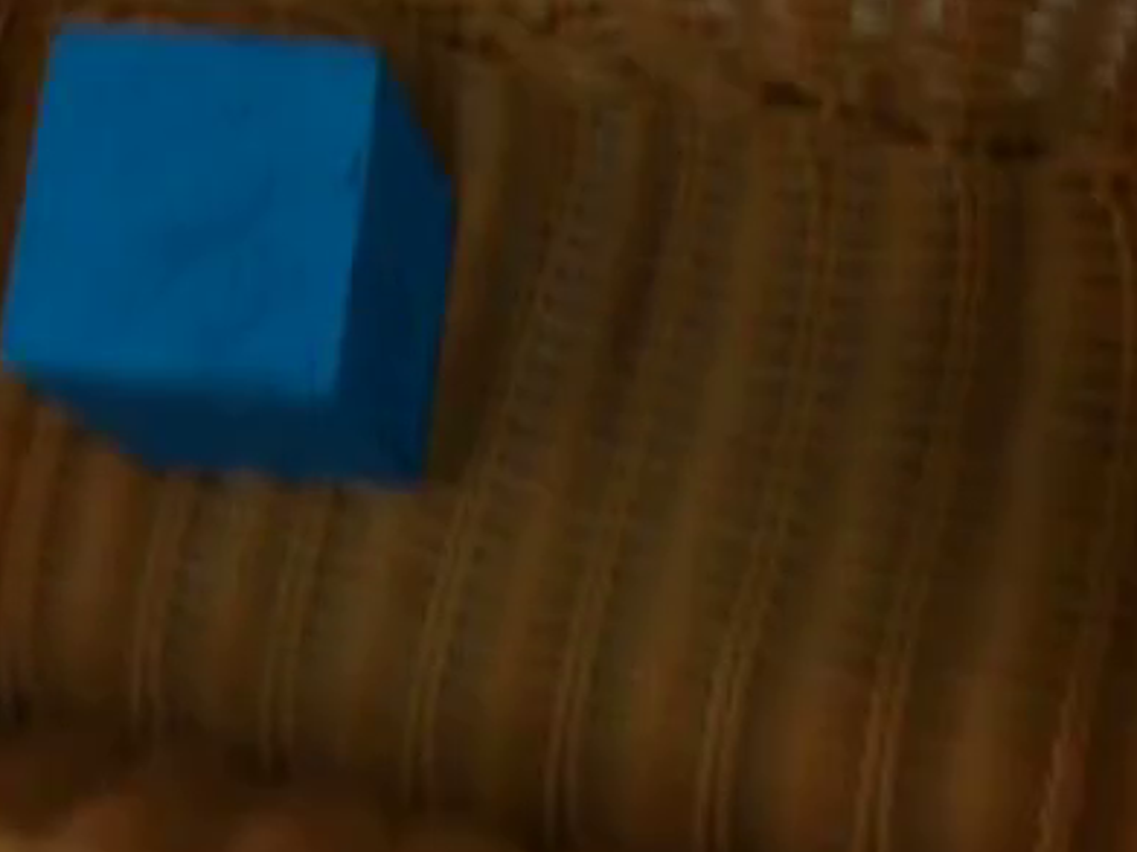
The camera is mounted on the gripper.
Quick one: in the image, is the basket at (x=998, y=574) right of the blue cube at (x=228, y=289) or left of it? right
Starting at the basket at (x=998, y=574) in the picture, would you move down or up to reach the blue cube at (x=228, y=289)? up
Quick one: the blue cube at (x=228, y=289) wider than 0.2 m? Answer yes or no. no
